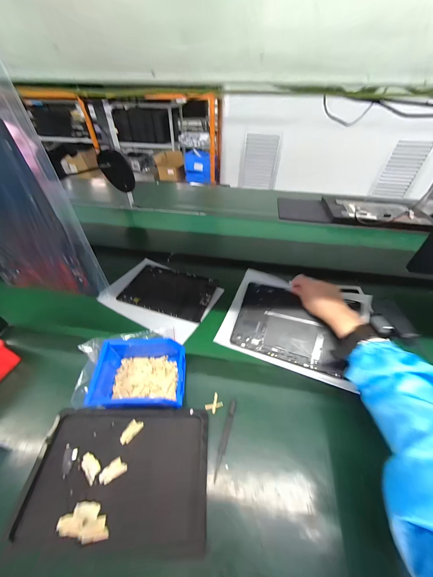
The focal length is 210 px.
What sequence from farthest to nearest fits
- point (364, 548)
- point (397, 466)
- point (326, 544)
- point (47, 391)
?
point (47, 391) → point (364, 548) → point (326, 544) → point (397, 466)

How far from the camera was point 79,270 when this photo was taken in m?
0.31

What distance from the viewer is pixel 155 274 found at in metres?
0.65

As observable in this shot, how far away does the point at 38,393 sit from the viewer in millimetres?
466

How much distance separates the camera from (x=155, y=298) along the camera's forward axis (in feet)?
1.90

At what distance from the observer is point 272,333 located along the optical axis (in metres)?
0.46

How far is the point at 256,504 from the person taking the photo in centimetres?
29.1

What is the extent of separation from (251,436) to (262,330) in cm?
19.5

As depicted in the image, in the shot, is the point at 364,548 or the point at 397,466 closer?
the point at 397,466

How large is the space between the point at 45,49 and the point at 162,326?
16.83 inches

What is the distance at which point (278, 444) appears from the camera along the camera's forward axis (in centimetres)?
33.7

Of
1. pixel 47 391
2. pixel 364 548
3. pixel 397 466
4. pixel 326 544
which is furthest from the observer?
pixel 47 391

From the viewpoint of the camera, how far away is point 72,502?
28.7 centimetres

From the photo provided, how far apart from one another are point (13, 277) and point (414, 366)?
0.62 m

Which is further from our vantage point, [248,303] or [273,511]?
[248,303]

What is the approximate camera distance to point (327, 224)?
2.965 ft

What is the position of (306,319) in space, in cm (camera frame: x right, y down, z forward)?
(19.0, 6.6, 44.6)

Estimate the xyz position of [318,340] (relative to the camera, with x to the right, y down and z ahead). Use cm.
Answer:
(20.4, 10.5, 42.6)

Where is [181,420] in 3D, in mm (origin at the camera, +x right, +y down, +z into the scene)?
(-59, 219, 351)

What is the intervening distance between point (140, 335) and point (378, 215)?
3.331ft

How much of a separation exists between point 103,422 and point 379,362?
43.9cm

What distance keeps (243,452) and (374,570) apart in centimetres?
23.0
